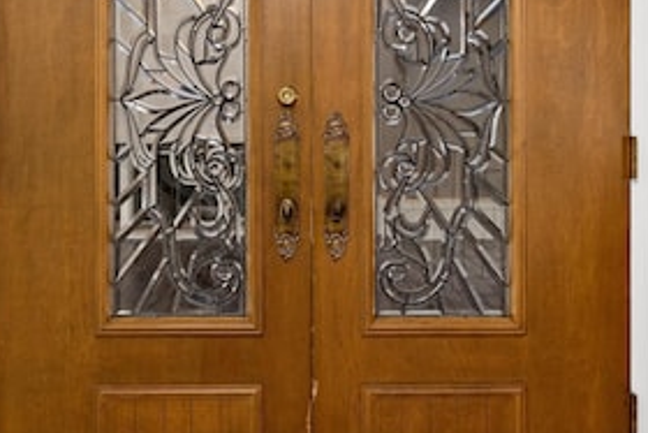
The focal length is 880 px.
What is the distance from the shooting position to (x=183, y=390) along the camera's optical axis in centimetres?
237

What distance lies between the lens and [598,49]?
7.50 feet

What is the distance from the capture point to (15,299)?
7.60 feet

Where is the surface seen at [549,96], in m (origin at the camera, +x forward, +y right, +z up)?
(2.29, 0.59, 0.32)

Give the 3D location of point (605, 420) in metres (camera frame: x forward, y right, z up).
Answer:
(2.42, 0.74, -0.53)

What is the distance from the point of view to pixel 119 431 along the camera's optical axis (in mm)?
2372

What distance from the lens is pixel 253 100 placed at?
227 centimetres

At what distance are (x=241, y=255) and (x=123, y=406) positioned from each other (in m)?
0.50

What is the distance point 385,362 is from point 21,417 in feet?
3.16

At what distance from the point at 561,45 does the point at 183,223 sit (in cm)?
110

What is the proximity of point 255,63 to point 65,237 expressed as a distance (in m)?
0.67

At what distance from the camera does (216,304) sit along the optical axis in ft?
7.74

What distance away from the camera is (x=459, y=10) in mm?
2274

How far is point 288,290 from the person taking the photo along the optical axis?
2.34 m

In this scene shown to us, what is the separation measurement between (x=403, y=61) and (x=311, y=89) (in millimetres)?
255

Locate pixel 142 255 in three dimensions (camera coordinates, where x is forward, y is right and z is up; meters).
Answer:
(2.34, -0.48, -0.10)

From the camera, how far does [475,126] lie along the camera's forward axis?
2315mm

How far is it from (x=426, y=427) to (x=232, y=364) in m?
0.54
